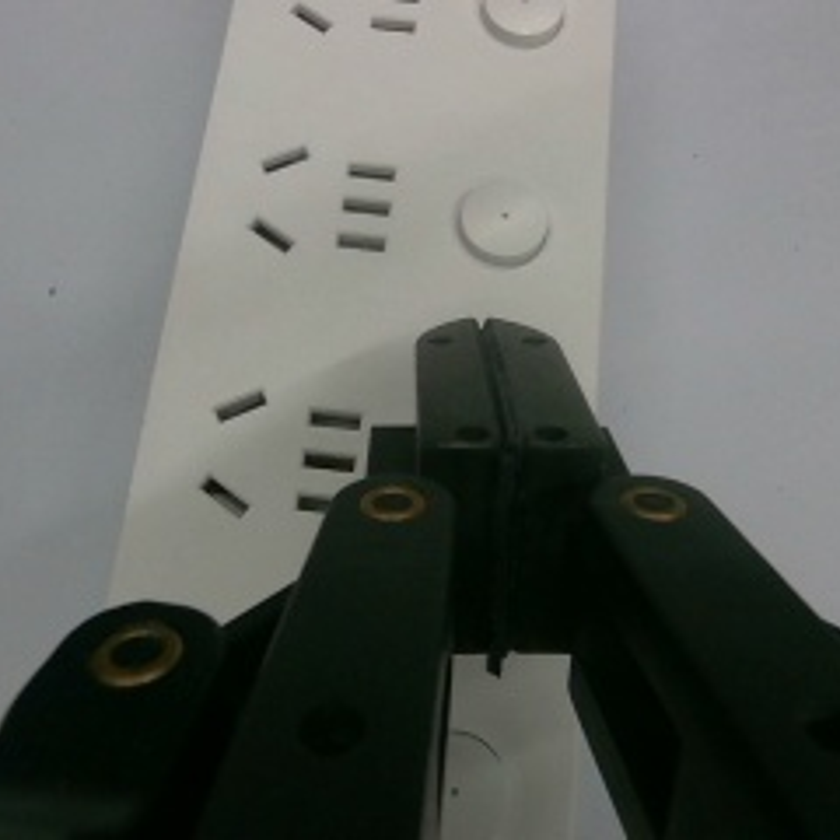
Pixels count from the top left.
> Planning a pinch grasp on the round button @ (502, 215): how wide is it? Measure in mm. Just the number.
14
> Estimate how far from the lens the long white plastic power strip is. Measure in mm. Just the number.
122
